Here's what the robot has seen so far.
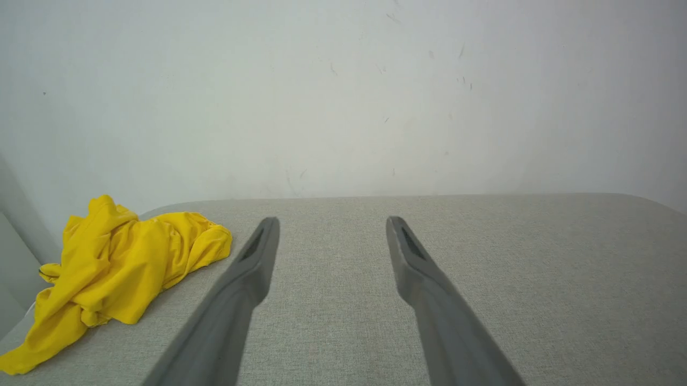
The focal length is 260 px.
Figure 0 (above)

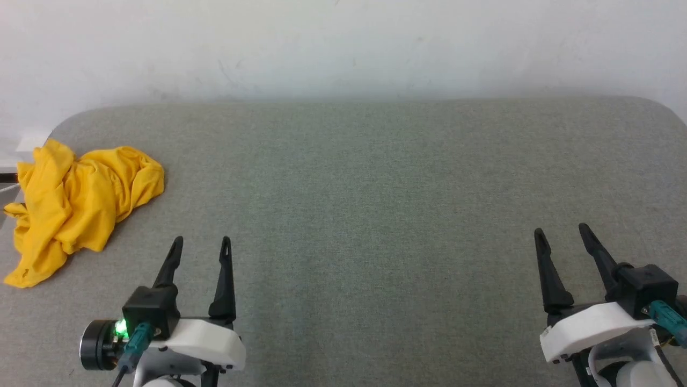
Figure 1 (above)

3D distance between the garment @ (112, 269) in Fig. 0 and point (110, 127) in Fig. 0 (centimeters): 46
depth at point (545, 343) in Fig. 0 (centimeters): 23
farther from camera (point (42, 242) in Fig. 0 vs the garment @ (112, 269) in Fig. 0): point (42, 242) in Fig. 0
